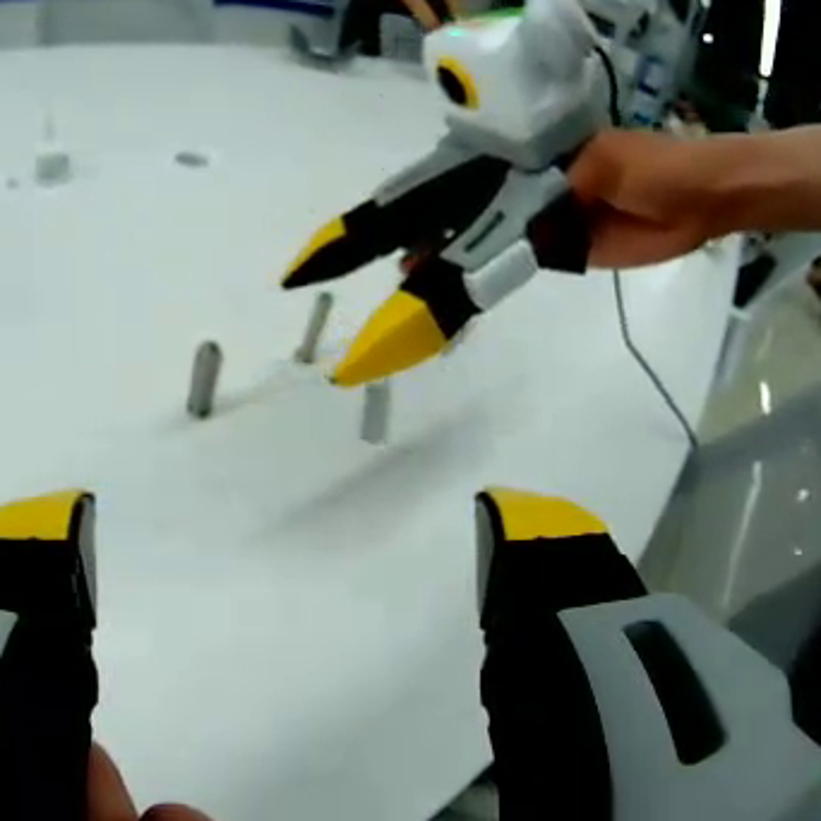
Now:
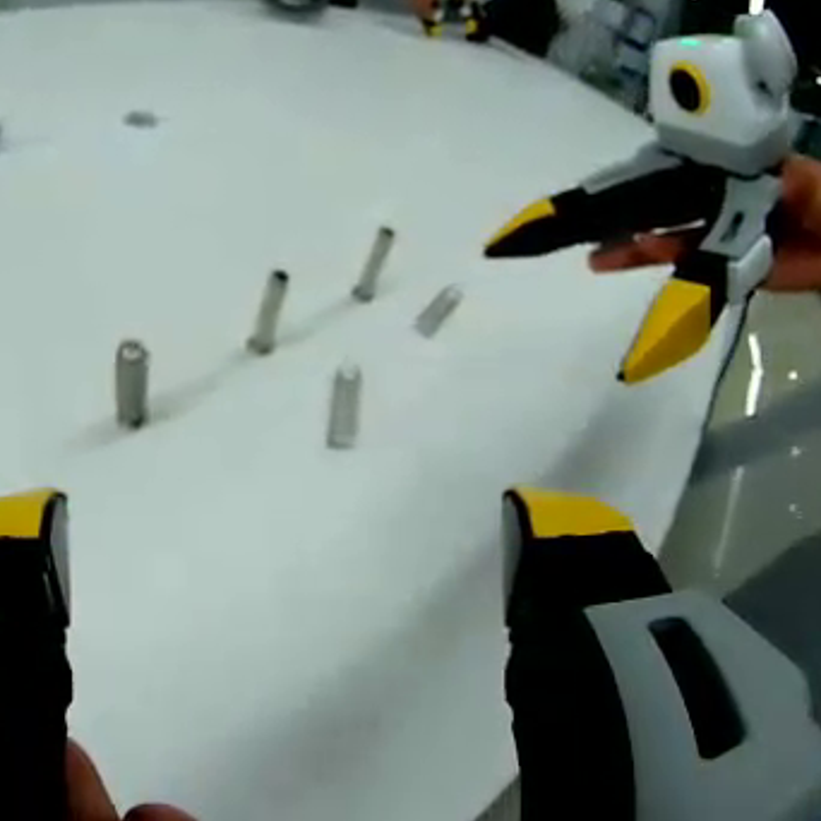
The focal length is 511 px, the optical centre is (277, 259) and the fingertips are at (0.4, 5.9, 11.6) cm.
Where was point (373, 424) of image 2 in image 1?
[400, 429]
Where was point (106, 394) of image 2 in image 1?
[182, 386]
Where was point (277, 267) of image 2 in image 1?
[323, 290]
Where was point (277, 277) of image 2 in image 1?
[323, 297]
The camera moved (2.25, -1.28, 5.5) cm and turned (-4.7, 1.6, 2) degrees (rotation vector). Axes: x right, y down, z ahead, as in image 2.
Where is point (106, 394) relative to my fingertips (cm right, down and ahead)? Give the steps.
Match in image 1: (182, 386)
Lens distortion: too large to triangulate
Depth by eye ≈ 25.9 cm
Right of the camera ≈ -9.2 cm
Down from the camera ≈ 7.3 cm
From the fingertips = (right, down, depth) - fingertips = (-9.2, 7.3, 25.9) - (0.4, 5.9, 11.6) = (-9.6, 1.4, 14.3) cm
Between the fingers? no
